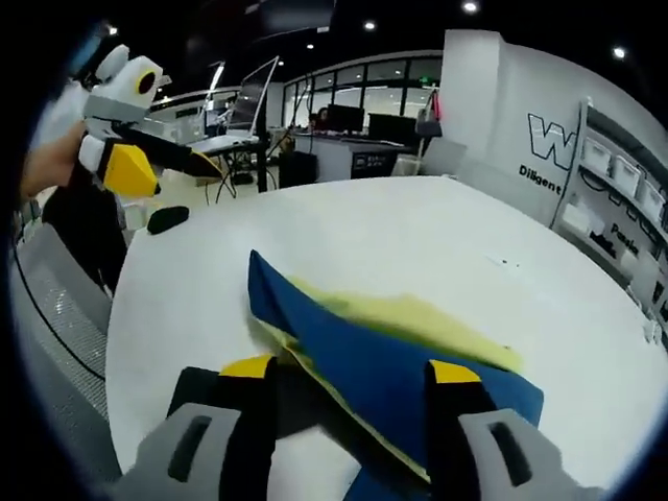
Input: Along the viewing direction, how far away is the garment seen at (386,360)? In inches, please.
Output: Approximately 5 inches.
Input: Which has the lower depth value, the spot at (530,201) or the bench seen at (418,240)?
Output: It looks like the bench seen at (418,240) is nearer.
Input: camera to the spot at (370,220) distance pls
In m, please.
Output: Close to 0.40 meters.
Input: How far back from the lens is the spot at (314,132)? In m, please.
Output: I'd estimate 2.61 meters.
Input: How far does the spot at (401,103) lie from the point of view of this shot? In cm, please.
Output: 286 centimeters from the camera.
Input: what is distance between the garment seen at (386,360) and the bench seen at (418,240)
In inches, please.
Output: Roughly 10 inches in a straight line.
